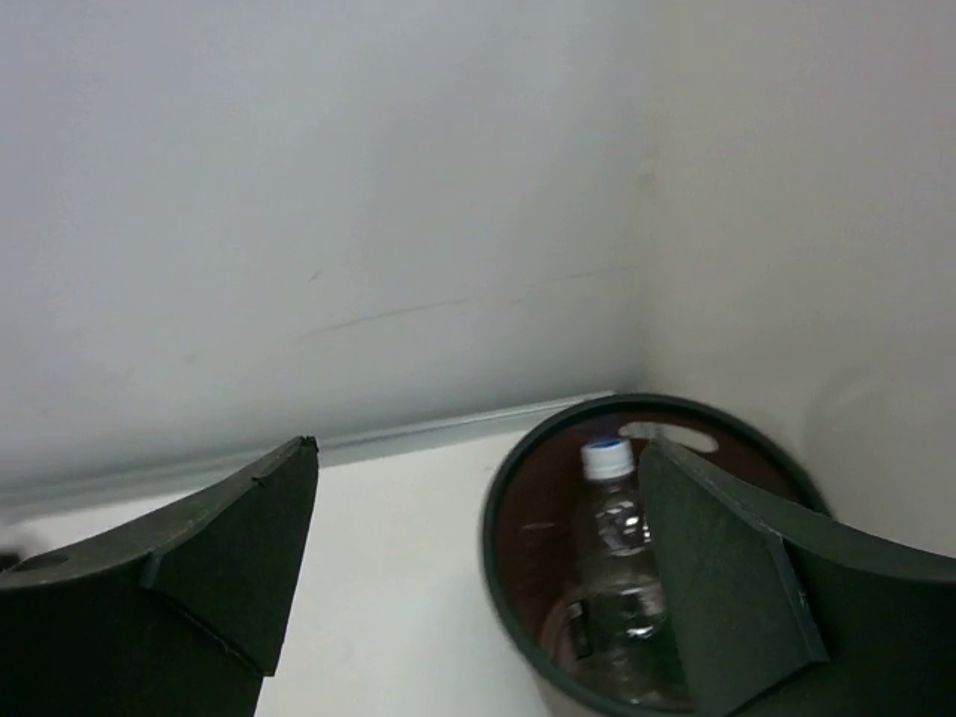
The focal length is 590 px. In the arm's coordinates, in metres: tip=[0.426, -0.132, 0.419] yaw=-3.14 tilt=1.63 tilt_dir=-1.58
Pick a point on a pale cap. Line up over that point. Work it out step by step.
Pale cap: at (608, 462)
Going straight down, the gripper lands at: (535, 681)
Gap right in the image: about 0.055 m
Gap up in the image: about 0.136 m
Image right, in the arm's axes = (cos(yaw), sin(yaw)) = (cos(-3.14), sin(-3.14)) = (-1.000, -0.002)
Image up, in the arm's axes = (-sin(yaw), cos(yaw)) = (0.002, -1.000)
Move = gap right * image right + gap up * image up = 0.055 * (-1.000, -0.002) + 0.136 * (0.002, -1.000) = (-0.055, -0.136) m
New position = tip + move = (0.426, -0.132) + (-0.055, -0.136) = (0.371, -0.268) m
Length of the move = sqrt((-0.055)^2 + (-0.136)^2) = 0.147 m
Lined up before moving (within 0.02 m)? 0.147 >= 0.02, so no
